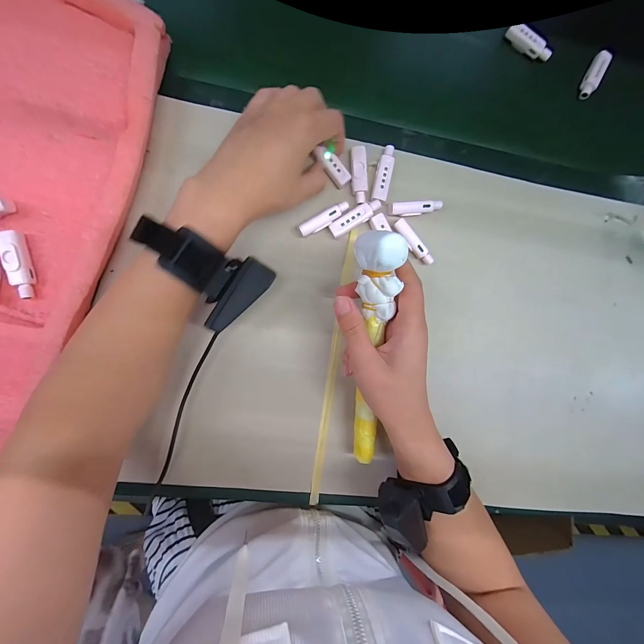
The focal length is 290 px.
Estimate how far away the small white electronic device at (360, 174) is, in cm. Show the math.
Edges: (358, 145), (360, 204)
Real size ≈ 5.9 cm
Apparent size = √((360 − 358)² + (204 − 145)²) = 59 px
Depth = focal length × real size / apparent size = 290 × 5.9 / 59 = 29.0 cm
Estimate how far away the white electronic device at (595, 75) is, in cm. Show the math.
Edges: (607, 50), (581, 100)
Real size ≈ 6.7 cm
Apparent size = √((607 − 581)² + (100 − 50)²) = 56 px
Depth = focal length × real size / apparent size = 290 × 6.7 / 56 = 34.7 cm
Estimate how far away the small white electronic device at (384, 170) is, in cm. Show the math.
Edges: (389, 145), (378, 200)
Real size ≈ 5.9 cm
Apparent size = √((389 − 378)² + (200 − 145)²) = 56 px
Depth = focal length × real size / apparent size = 290 × 5.9 / 56 = 30.6 cm
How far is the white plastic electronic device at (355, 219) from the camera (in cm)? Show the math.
Edges: (331, 233), (380, 201)
Real size ≈ 6.0 cm
Apparent size = √((380 − 331)² + (233 − 201)²) = 59 px
Depth = focal length × real size / apparent size = 290 × 6.0 / 59 = 29.5 cm
